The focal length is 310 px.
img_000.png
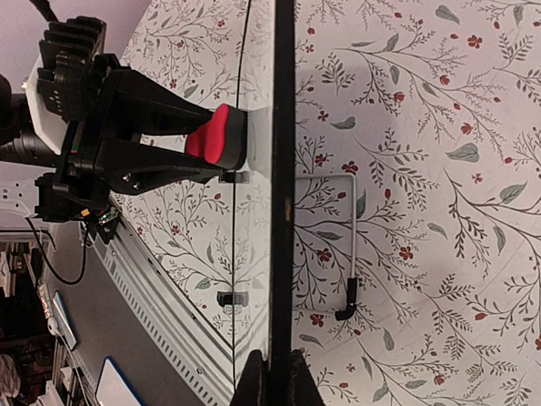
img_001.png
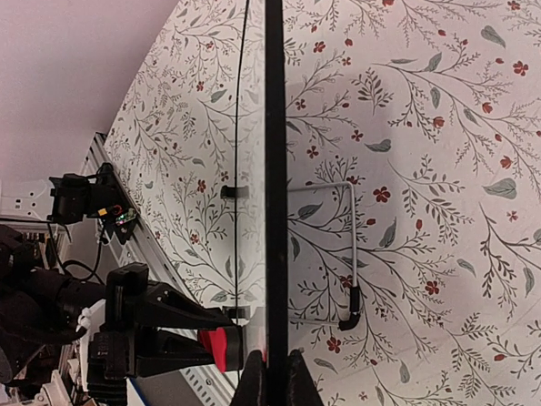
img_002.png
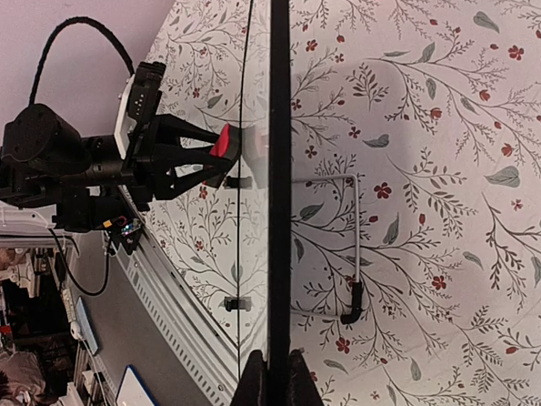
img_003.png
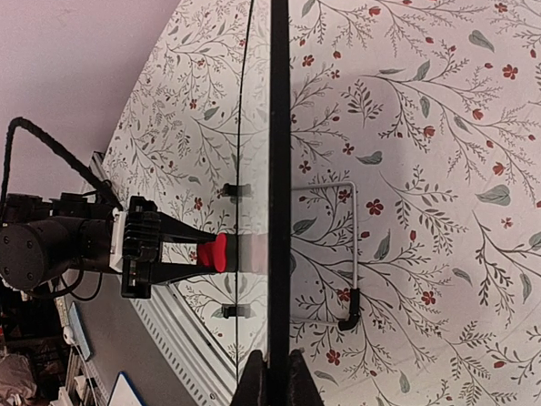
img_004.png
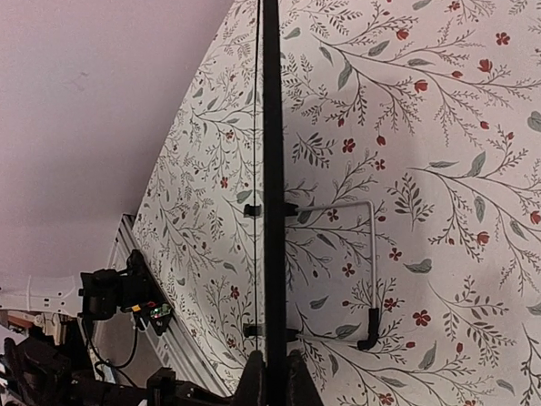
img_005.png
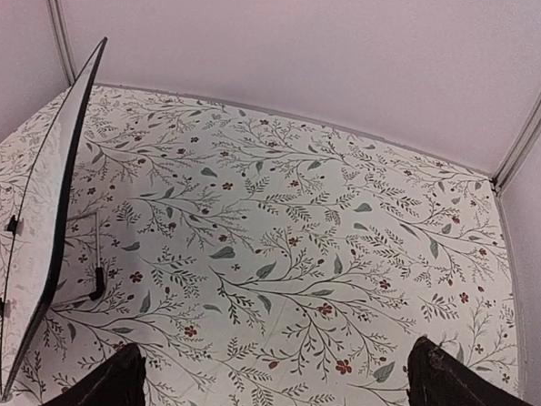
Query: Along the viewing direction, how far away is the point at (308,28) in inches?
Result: 20
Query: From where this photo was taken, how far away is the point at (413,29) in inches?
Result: 18
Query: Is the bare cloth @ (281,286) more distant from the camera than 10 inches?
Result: Yes
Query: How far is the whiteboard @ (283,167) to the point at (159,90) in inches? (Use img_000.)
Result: 6
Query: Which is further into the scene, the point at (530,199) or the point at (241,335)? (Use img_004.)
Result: point at (241,335)
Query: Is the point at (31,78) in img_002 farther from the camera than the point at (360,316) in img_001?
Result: Yes
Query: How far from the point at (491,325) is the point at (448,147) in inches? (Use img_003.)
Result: 7
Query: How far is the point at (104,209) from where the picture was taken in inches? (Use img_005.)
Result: 17
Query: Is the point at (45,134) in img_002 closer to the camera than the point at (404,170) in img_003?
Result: Yes
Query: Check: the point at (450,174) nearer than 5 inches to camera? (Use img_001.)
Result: No
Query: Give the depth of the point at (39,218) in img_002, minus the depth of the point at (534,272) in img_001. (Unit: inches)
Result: 9
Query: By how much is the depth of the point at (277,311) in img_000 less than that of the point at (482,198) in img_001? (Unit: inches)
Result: 6
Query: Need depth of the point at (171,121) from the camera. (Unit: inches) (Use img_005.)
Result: 24
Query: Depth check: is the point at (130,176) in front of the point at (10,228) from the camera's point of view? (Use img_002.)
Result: Yes
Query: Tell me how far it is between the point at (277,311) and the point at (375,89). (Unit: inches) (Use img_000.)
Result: 12
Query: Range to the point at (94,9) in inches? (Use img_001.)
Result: 19
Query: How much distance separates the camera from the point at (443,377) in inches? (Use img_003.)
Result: 9
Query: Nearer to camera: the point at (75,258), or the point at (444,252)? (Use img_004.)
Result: point at (444,252)
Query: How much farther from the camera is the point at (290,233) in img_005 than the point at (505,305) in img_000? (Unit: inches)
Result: 8
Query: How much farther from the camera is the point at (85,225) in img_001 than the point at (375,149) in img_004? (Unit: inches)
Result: 14
